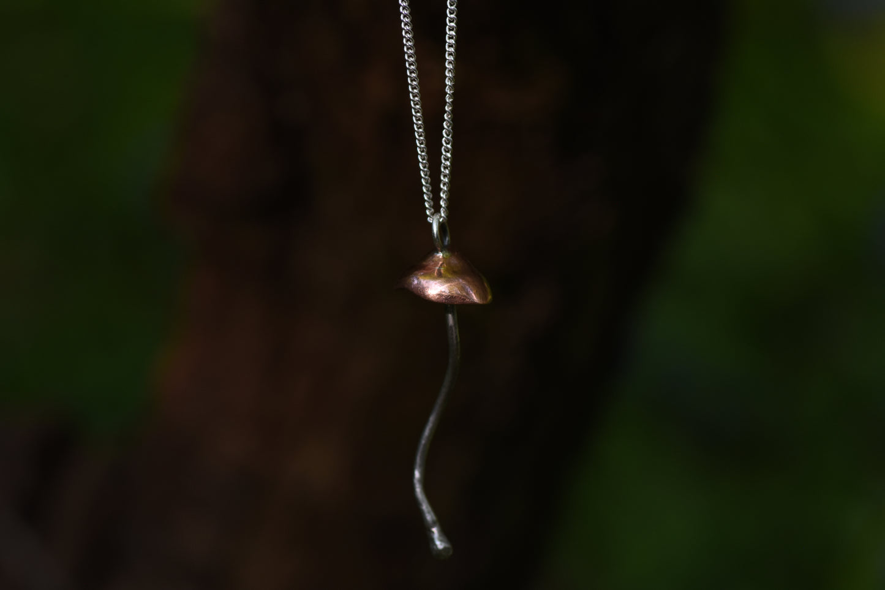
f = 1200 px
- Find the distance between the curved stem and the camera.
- 15.4 cm
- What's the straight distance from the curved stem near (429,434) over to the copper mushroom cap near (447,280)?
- 2.3 cm
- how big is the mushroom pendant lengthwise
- 4.0 cm
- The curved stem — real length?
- 3.1 cm
